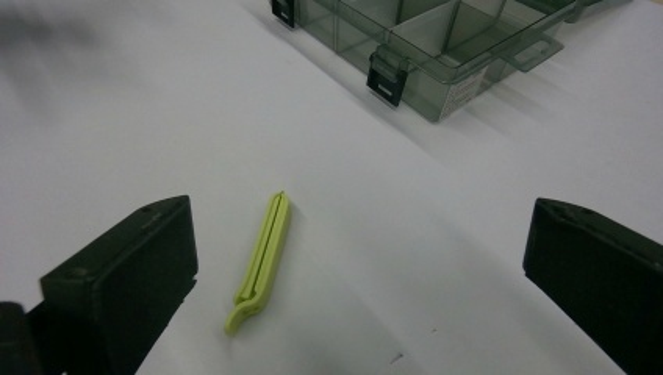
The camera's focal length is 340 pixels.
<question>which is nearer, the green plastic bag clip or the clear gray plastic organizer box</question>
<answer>the green plastic bag clip</answer>
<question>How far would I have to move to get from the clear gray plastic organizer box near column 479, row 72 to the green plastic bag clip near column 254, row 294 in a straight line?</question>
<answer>17.2 cm</answer>
